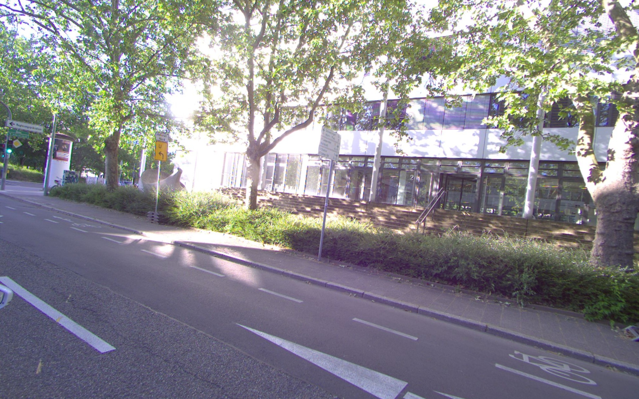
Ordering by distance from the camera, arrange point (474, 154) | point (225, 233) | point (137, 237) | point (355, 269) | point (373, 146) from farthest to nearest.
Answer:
1. point (373, 146)
2. point (474, 154)
3. point (225, 233)
4. point (137, 237)
5. point (355, 269)

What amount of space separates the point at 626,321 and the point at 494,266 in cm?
230

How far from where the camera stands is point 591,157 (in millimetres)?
7453

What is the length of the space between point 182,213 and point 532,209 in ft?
48.3

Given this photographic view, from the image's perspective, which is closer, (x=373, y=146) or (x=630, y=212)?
(x=630, y=212)

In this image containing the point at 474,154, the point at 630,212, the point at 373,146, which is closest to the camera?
the point at 630,212

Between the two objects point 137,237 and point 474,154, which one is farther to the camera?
point 474,154

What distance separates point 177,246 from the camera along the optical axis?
9654 millimetres

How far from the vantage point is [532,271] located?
6.66 m

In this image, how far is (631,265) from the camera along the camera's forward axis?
6.53 meters

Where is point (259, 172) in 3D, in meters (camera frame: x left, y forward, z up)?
(2.29, 12.13, 1.28)

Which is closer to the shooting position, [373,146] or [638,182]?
[638,182]

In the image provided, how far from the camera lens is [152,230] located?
37.0ft

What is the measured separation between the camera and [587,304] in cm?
640

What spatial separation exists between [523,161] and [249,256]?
54.4 feet

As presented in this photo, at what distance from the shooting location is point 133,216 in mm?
14609

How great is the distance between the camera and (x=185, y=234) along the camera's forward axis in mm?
11174

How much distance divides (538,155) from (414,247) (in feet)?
32.2

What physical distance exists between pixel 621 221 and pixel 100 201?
19563 millimetres

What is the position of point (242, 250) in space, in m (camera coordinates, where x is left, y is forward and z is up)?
(2.30, 9.67, -1.19)

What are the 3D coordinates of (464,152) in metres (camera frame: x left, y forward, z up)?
(-8.60, 19.63, 3.22)

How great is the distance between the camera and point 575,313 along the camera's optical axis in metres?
6.33

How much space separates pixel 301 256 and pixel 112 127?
13.6 metres
